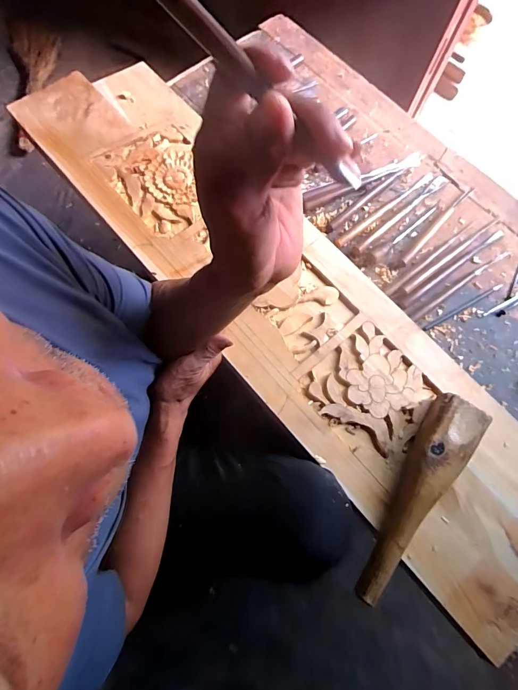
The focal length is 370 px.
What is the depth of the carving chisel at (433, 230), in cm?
68.4
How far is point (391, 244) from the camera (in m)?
0.66
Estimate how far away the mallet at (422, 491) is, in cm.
47.1
